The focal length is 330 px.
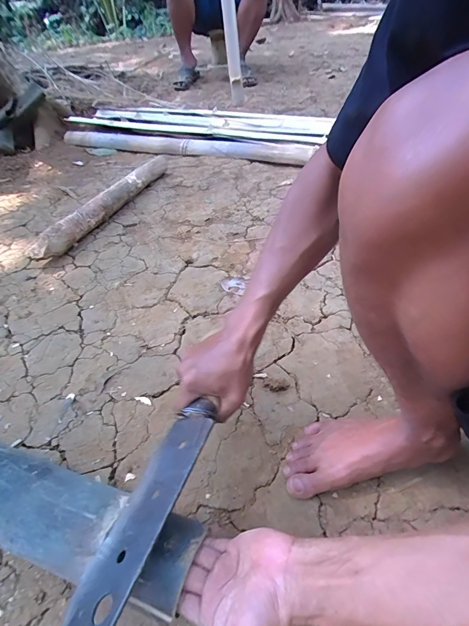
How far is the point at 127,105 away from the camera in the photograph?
1.720 m

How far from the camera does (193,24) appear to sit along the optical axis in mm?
2024

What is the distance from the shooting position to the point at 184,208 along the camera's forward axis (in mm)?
1017

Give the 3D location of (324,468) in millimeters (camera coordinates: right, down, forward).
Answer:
(116, 199, 423)

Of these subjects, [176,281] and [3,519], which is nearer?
[3,519]

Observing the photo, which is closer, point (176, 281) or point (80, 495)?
point (80, 495)

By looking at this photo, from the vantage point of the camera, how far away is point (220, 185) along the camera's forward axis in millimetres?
1067

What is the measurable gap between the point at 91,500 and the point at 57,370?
0.309 m

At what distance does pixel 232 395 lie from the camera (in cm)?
37.5

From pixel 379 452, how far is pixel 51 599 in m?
0.408

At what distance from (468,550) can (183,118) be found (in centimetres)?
171.8

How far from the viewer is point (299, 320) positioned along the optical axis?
25.46 inches

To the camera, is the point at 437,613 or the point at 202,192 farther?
the point at 202,192

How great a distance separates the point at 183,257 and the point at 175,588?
0.662 meters

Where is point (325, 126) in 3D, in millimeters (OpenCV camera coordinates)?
(387, -794, 1407)

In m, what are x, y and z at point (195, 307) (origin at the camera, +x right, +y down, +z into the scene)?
(-0.082, -0.012, 0.695)

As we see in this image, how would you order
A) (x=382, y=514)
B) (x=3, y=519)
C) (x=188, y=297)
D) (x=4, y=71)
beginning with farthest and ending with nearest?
1. (x=4, y=71)
2. (x=188, y=297)
3. (x=382, y=514)
4. (x=3, y=519)

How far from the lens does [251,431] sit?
1.611ft

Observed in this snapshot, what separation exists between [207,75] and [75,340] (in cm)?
208.0

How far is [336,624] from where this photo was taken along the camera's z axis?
22.2 centimetres

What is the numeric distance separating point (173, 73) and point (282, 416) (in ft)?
7.640

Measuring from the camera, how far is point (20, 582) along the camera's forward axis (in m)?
0.374

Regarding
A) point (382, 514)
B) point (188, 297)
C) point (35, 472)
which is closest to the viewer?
point (35, 472)
